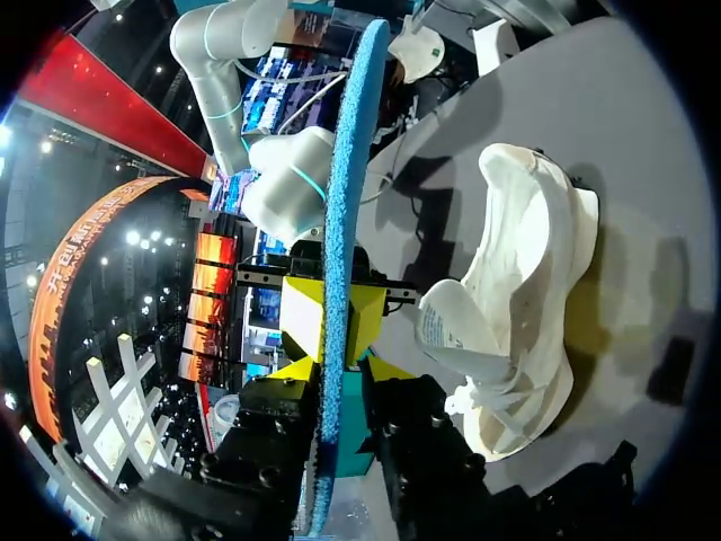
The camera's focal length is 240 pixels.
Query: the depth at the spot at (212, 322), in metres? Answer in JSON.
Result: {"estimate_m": 5.57}
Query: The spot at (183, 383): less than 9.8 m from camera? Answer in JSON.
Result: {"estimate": true}
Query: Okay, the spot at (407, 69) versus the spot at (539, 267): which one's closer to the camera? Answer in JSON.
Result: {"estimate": "spot at (539, 267)"}
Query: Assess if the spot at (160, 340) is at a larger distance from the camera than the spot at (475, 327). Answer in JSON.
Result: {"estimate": true}
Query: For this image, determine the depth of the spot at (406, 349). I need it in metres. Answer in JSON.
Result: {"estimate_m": 0.43}
